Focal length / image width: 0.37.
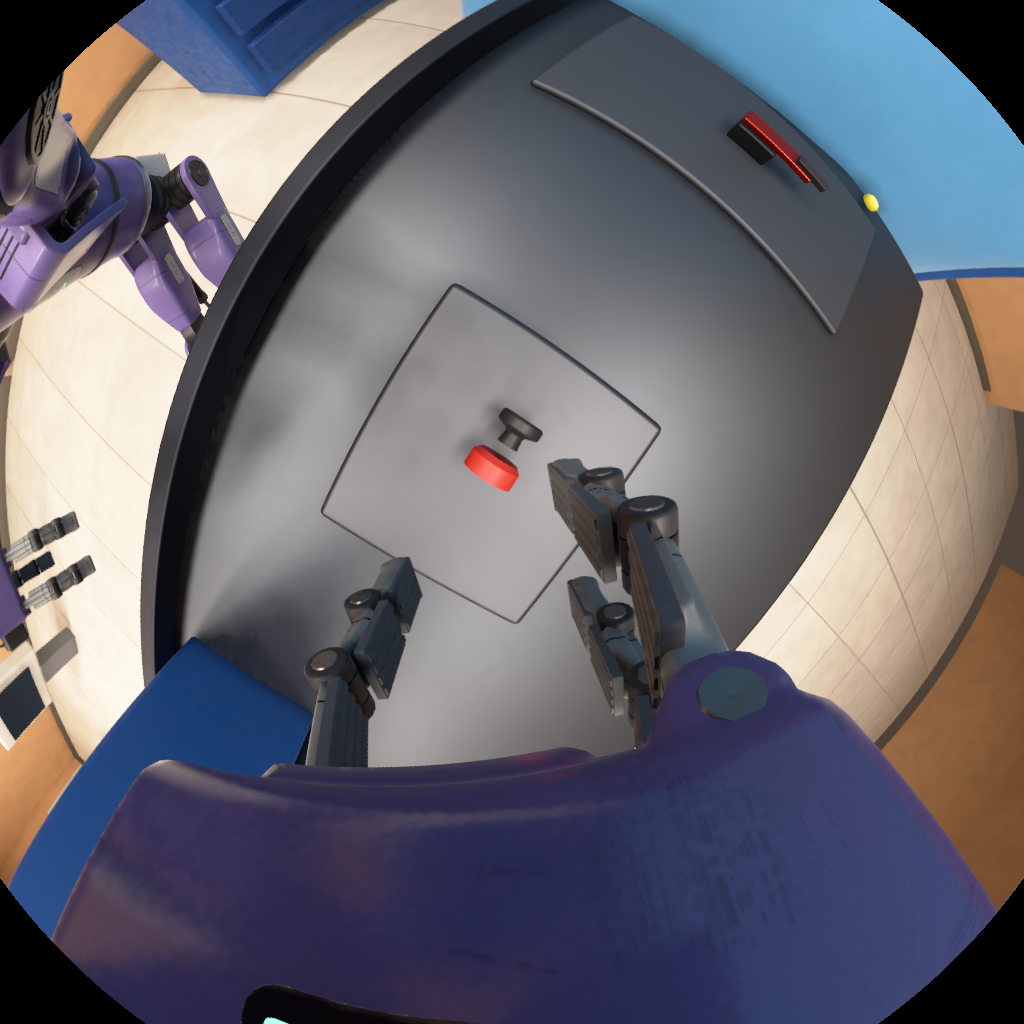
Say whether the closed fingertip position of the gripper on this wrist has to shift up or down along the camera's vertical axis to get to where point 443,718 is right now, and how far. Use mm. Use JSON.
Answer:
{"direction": "down", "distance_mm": 320}

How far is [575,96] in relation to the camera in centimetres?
27.4

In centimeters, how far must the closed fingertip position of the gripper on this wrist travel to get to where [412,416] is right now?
30.6

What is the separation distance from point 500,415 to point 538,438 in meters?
0.044

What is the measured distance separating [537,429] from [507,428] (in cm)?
3.1

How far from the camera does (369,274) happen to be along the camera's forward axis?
36.0 cm

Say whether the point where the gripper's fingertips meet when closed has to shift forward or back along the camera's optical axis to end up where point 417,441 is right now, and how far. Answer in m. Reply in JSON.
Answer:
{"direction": "forward", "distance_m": 0.265}

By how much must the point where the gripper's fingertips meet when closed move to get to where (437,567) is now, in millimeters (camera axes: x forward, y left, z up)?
(314, 82, -41)

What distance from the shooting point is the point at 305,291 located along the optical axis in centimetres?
35.8

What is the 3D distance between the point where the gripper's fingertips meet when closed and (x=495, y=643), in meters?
0.410

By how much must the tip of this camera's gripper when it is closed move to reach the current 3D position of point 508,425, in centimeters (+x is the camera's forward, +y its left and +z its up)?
(21.3, -0.6, 11.0)

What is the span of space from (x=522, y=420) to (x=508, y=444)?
0.098 ft

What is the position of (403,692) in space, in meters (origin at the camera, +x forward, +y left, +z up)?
(0.543, 0.173, -0.289)

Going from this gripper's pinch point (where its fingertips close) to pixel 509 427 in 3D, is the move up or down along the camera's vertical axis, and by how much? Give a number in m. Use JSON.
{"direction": "up", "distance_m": 0.109}

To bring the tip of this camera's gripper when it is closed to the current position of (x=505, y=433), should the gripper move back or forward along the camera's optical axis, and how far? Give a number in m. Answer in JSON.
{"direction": "forward", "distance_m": 0.227}

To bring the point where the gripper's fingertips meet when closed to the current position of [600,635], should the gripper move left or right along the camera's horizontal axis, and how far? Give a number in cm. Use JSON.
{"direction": "right", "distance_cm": 4.0}

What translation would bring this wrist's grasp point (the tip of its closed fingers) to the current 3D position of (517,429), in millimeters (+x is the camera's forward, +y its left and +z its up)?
(209, -14, 105)

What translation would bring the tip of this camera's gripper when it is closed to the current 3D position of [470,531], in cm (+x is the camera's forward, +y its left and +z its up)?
(30.2, 4.0, 0.4)

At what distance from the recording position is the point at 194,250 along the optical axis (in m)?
0.466

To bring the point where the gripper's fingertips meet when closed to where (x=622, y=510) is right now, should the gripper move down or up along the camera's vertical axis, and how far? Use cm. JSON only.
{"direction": "up", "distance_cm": 2.8}
